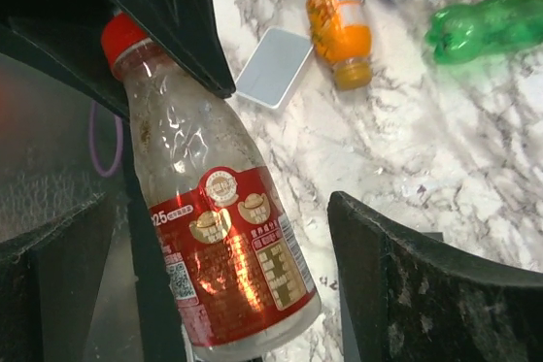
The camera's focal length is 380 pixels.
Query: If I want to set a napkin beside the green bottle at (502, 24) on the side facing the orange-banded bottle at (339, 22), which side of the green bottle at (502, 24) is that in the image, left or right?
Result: left
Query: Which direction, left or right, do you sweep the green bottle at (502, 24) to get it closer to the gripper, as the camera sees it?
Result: left
